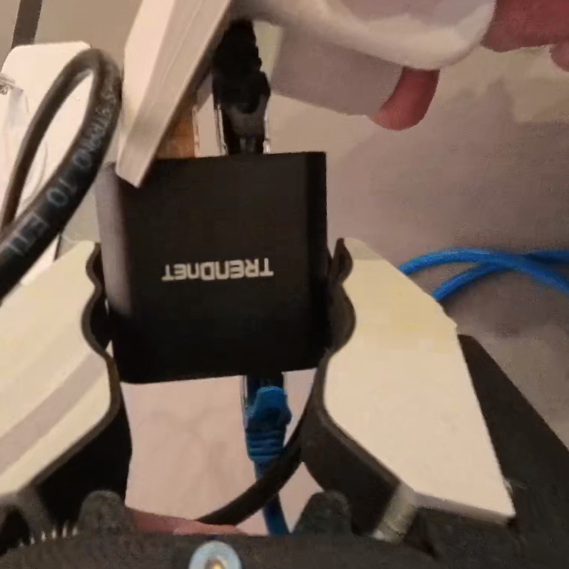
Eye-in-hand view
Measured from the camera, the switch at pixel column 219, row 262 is 8.9 cm away.
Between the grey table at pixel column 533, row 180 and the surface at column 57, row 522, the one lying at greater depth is the grey table at pixel column 533, row 180.
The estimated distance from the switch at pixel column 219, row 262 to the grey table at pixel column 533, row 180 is 16.4 cm.
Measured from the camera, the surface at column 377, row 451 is 6.9 cm away.
